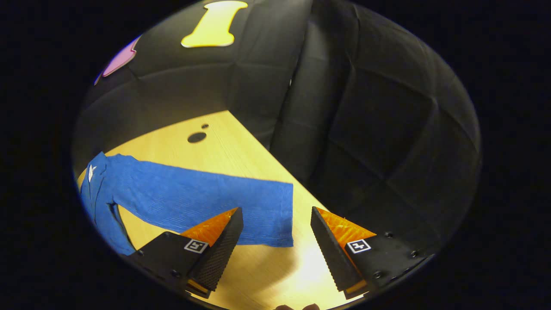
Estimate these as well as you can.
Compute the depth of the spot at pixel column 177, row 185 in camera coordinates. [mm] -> 203 millimeters
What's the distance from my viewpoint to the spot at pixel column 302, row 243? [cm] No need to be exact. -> 17 centimeters
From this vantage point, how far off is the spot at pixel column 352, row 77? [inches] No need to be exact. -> 14 inches
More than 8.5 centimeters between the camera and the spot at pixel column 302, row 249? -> yep
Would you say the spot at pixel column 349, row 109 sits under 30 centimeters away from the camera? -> nope
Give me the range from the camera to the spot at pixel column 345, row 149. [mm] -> 471 millimeters
